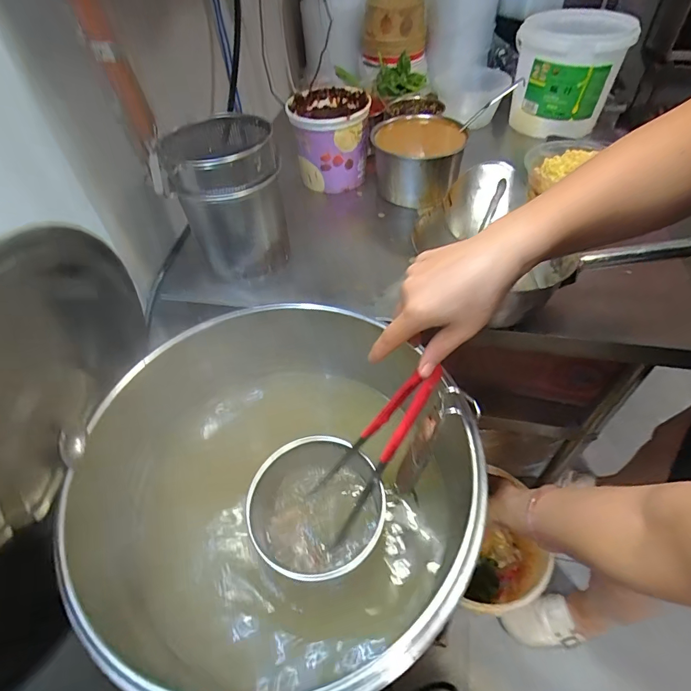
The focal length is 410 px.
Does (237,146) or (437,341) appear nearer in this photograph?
(437,341)

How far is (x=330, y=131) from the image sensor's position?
71.5cm

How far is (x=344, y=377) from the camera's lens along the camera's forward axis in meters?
0.67

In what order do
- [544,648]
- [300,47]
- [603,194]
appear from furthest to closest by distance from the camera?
[300,47] > [544,648] > [603,194]

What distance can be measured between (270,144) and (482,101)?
2.156 feet

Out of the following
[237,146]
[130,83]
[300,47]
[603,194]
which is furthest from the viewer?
[300,47]

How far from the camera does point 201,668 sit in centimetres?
42.8

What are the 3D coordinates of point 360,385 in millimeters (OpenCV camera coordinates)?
(24, 64, 661)

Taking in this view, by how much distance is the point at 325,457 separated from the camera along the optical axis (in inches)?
21.42

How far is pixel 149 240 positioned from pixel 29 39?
0.27 m

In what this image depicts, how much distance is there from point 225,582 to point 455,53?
47.24 inches

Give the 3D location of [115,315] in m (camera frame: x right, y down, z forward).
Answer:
(-0.369, -0.048, 0.664)

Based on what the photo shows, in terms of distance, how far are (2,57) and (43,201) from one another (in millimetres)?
204

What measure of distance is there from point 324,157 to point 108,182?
368 millimetres

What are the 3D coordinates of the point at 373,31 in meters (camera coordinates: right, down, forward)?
(0.067, -0.755, 0.992)

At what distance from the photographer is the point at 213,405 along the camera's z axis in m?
0.62

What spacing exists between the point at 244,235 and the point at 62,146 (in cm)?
23.9

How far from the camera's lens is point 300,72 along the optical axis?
1123 mm

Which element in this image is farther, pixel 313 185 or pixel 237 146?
pixel 313 185

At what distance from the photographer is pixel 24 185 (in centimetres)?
55.9

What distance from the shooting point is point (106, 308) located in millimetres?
650

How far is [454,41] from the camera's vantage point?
3.311 ft
